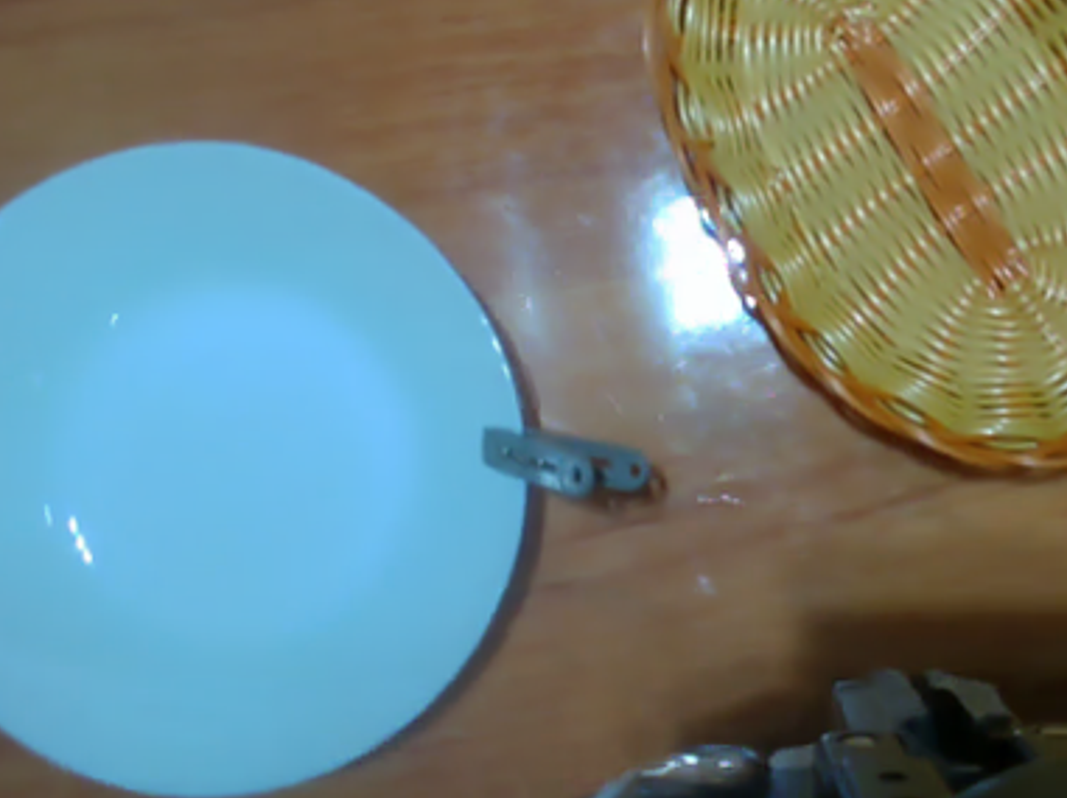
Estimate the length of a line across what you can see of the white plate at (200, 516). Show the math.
Physical size ≈ 20.3 cm
Opposite edges: (177, 144), (220, 795)
Size in the image = √((220 − 177)² + (795 − 144)²) = 652 px
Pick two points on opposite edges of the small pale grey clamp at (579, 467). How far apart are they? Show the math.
Physical size ≈ 5.3 cm
Opposite edges: (481, 449), (647, 480)
Size in the image = √((647 − 481)² + (480 − 449)²) = 169 px
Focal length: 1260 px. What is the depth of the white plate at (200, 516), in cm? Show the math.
Distance = focal length × physical size / size in the image = 1260 × 20.3 / 652 = 39.2 cm
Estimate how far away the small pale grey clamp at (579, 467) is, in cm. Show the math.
Distance = focal length × physical size / size in the image = 1260 × 5.3 / 169 = 39.5 cm
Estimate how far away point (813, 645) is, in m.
0.418
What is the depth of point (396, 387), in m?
0.417
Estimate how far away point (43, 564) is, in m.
0.414
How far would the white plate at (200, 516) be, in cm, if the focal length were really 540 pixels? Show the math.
Distance = focal length × physical size / size in the image = 540 × 20.3 / 652 = 16.8 cm
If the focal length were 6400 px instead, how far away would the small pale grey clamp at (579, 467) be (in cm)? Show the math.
Distance = focal length × physical size / size in the image = 6400 × 5.3 / 169 = 200.7 cm
